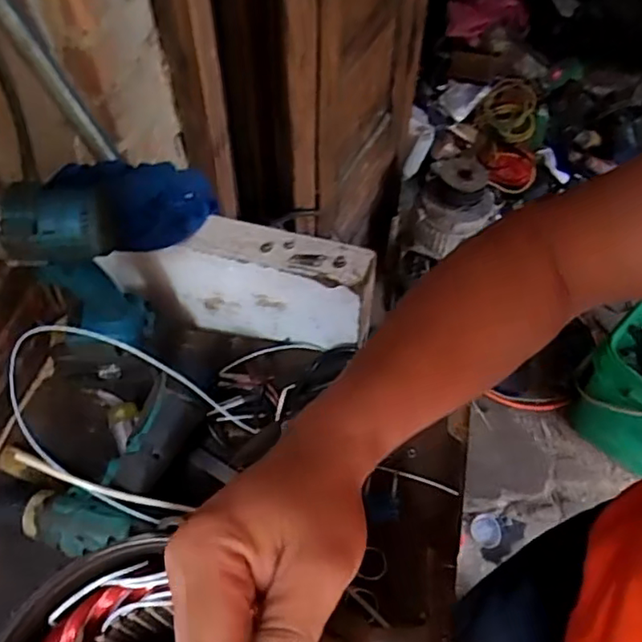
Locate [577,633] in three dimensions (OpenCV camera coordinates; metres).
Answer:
(0.174, 0.212, 0.400)

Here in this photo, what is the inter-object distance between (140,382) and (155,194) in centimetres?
20.5

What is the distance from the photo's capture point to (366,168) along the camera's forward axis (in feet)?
4.238

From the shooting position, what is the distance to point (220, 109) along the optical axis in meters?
0.851

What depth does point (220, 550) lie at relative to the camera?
216mm

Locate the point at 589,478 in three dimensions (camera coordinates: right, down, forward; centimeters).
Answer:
(62.9, 36.9, 138.0)

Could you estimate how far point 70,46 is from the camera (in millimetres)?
604

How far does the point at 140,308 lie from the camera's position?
627mm

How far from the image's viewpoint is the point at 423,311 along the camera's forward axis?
338 mm

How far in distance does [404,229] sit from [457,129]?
38.6 centimetres

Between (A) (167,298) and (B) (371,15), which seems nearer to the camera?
(A) (167,298)

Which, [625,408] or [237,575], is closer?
[237,575]

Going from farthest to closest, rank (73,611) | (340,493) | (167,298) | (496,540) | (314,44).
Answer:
(496,540) > (314,44) > (167,298) > (73,611) > (340,493)

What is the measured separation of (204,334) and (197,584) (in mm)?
501

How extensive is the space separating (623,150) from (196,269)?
5.578ft

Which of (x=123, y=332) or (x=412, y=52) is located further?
(x=412, y=52)

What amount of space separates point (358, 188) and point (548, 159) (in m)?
0.704

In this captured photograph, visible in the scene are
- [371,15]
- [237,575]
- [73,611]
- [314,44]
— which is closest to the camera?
[237,575]

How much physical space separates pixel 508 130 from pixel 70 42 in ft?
4.397

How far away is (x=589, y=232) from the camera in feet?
1.112

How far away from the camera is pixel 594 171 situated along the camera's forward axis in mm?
1671

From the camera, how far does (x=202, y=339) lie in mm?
687

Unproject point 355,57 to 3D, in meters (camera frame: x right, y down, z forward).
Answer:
(0.060, -0.452, 1.011)
